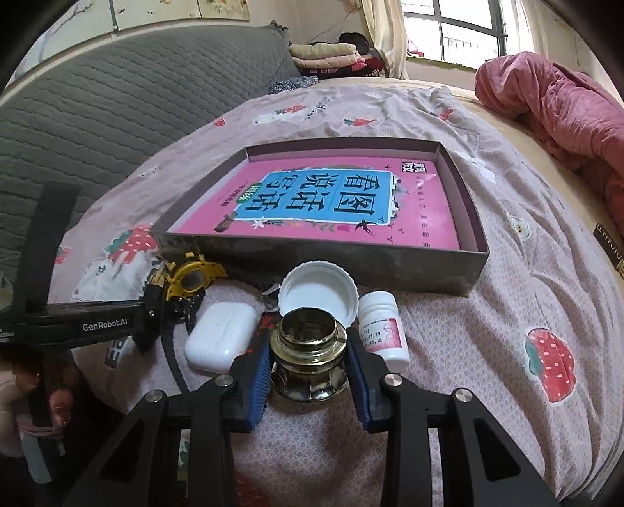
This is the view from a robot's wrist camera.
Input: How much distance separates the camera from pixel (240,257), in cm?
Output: 18.7 cm
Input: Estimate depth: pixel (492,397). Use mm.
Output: 97 mm
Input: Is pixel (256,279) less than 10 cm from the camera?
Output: No
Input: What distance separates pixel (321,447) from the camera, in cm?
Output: 10.4 cm
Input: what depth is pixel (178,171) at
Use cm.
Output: 40.8 cm
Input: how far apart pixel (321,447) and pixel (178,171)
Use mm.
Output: 512 mm
